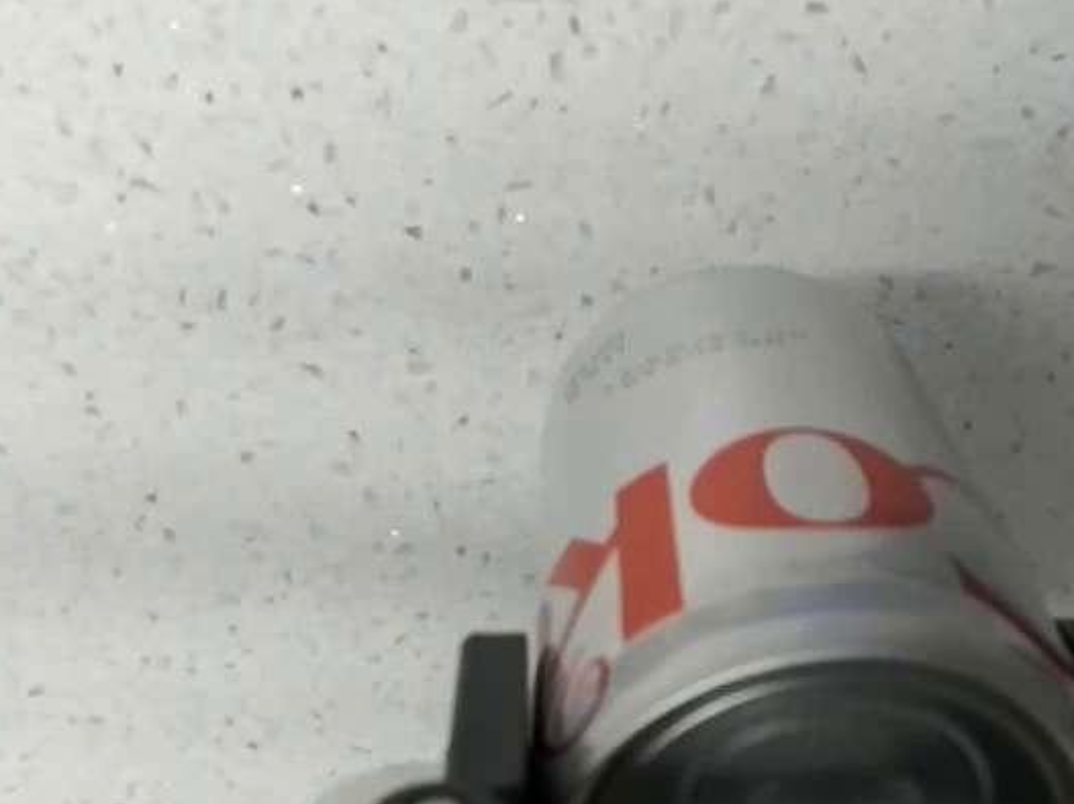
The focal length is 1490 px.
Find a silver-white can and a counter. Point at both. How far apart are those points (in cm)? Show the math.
Silver-white can: pixel (821, 649), depth ≈ 13.3 cm
Counter: pixel (13, 345), depth ≈ 27.2 cm
Difference across the image ≈ 12.8 cm
Depth difference = 27.2 − 13.3 = 13.9 cm
Total distance = √(difference across the image² + depth difference²) = √(12.8² + 13.9²) = 18.9 cm
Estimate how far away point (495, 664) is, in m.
0.160
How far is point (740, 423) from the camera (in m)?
0.170
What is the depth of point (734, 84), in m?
0.242
